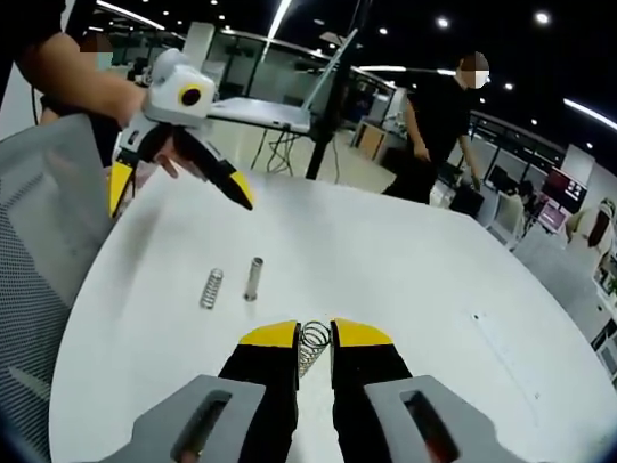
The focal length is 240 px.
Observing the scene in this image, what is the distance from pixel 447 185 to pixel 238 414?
19.289 ft

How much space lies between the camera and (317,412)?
17.3cm

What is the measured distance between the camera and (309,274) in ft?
1.098

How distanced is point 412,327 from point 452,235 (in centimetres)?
48.6

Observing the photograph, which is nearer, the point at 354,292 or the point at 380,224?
the point at 354,292

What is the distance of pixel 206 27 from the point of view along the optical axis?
364.1 centimetres

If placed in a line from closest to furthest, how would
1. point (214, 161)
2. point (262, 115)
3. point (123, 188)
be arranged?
1. point (123, 188)
2. point (214, 161)
3. point (262, 115)

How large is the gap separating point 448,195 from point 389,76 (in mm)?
3371

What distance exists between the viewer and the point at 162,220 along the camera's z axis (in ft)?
1.058

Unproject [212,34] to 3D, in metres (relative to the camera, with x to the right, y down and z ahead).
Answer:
(-2.215, -4.452, 3.816)

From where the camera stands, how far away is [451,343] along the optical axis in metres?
0.280

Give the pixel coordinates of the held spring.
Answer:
(315, 347)

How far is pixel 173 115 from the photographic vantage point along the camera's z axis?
8.33 inches

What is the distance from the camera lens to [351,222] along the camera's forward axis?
511mm

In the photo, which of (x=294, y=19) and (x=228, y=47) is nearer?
(x=294, y=19)

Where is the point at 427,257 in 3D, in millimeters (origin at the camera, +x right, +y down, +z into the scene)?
(260, 59, 485)

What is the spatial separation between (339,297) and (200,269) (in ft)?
0.598

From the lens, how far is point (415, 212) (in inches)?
28.07
